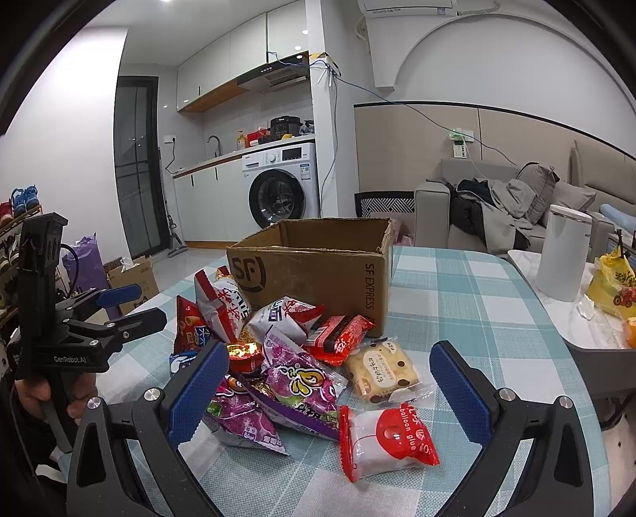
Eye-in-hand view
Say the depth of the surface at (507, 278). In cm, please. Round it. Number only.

35

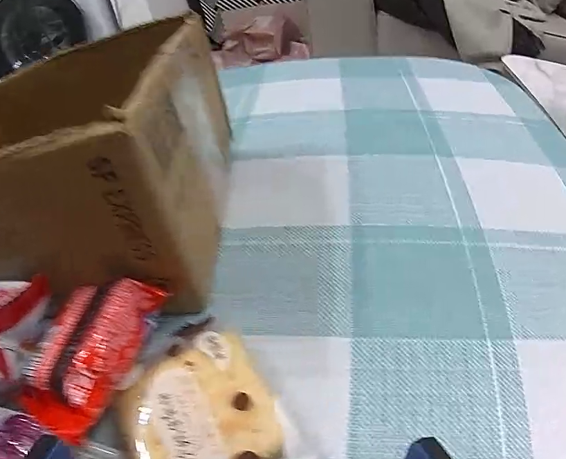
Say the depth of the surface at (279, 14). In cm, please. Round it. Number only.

168

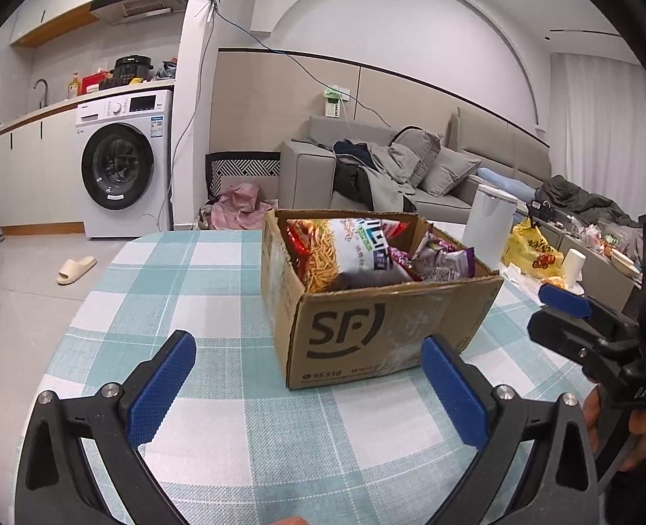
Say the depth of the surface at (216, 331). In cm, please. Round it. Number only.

29

